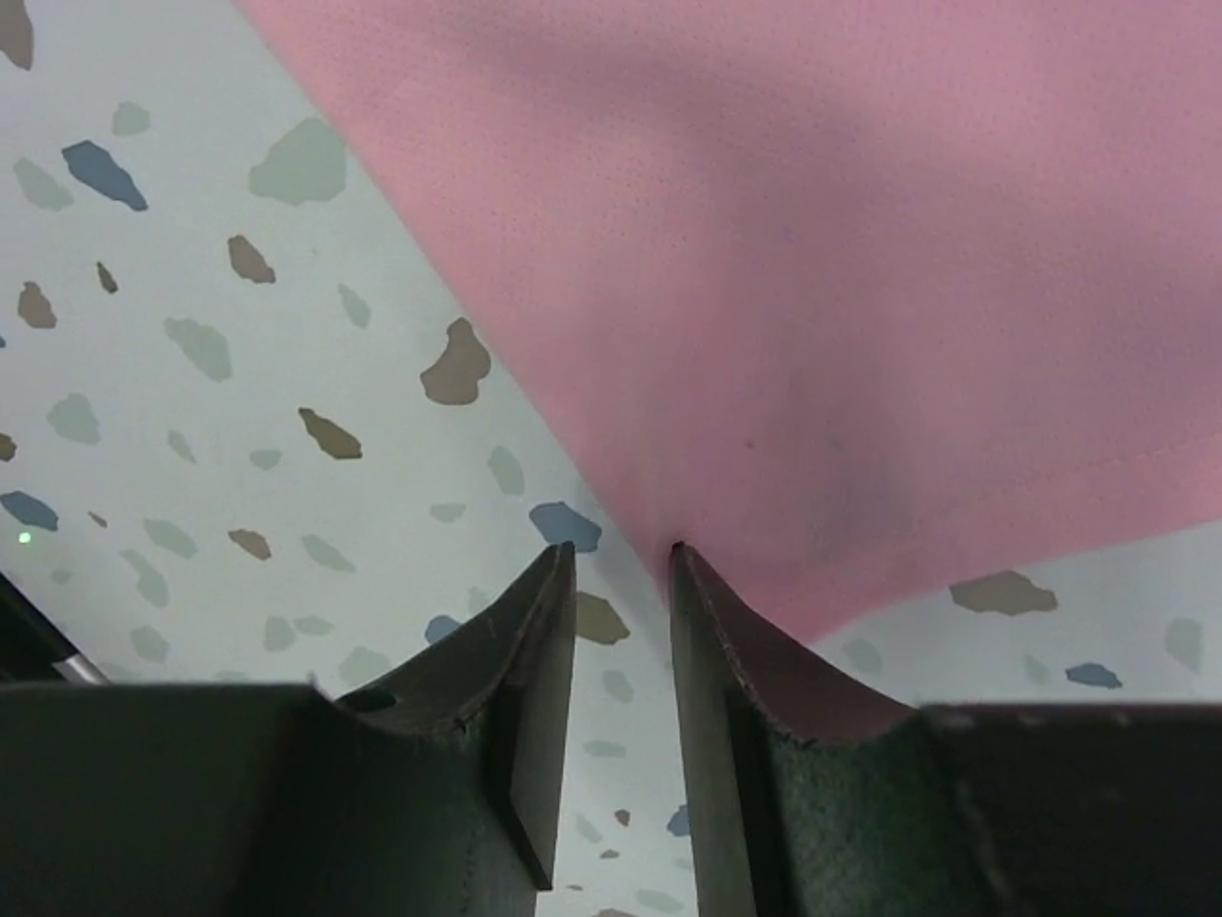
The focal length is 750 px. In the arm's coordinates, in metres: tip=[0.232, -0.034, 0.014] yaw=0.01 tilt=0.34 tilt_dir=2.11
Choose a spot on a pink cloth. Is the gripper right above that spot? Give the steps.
Pink cloth: at (846, 281)
Going straight down, the gripper lands at: (627, 533)
Offset right in the image ≈ 0.036 m
Offset up in the image ≈ 0.057 m
Image right, in the arm's axes = (cos(yaw), sin(yaw)) = (cos(0.01), sin(0.01)) = (1.000, 0.010)
Image up, in the arm's axes = (-sin(yaw), cos(yaw)) = (-0.010, 1.000)
Move = offset right * image right + offset up * image up = 0.036 * (1.000, 0.010) + 0.057 * (-0.010, 1.000) = (0.035, 0.057) m
Target = tip + move = (0.232, -0.034) + (0.035, 0.057) = (0.267, 0.023) m
Distance to move = sqrt(0.035^2 + 0.057^2) = 0.067 m
Lined up (within 0.02 m)? 0.067 >= 0.02, so no
